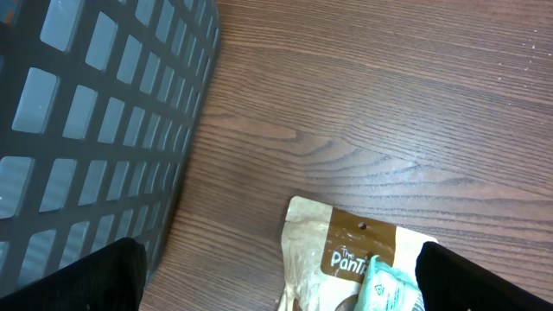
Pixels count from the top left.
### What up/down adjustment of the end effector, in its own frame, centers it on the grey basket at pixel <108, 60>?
5.3 cm up

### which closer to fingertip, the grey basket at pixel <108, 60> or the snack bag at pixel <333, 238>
the grey basket

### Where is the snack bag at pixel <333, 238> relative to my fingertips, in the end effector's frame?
5.6 cm right, 12.2 cm down, 14.1 cm forward

